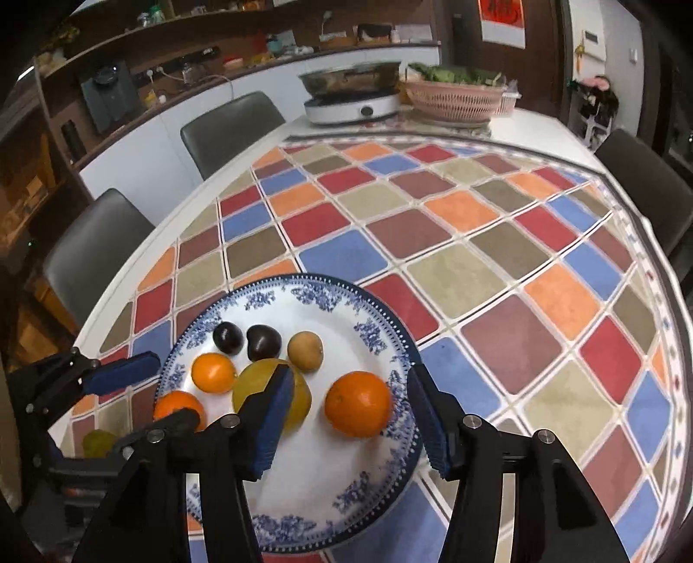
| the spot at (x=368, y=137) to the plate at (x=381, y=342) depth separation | 276 millimeters |
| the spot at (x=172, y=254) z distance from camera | 323 millimeters |
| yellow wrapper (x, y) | not in the image |
